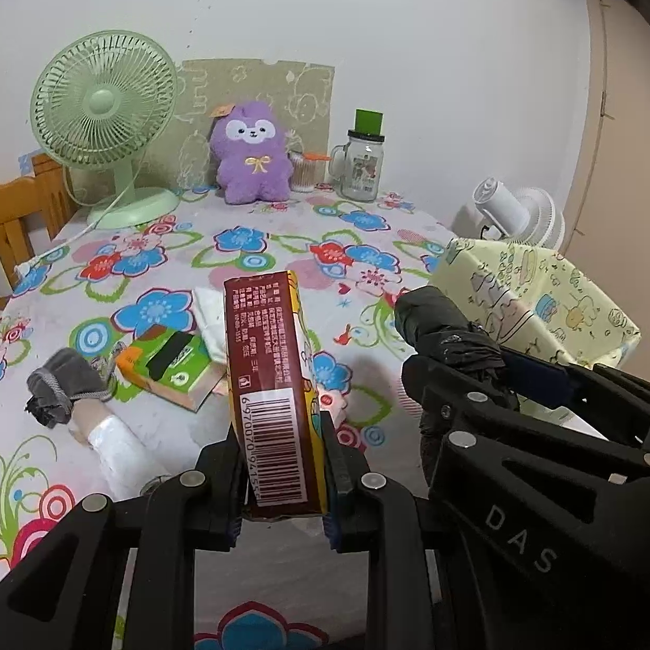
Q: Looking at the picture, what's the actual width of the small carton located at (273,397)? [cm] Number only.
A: 2.4
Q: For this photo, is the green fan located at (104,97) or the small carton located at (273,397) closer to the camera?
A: small carton
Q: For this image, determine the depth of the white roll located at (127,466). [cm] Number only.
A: 17.4
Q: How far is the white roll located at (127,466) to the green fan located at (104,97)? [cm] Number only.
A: 42.5
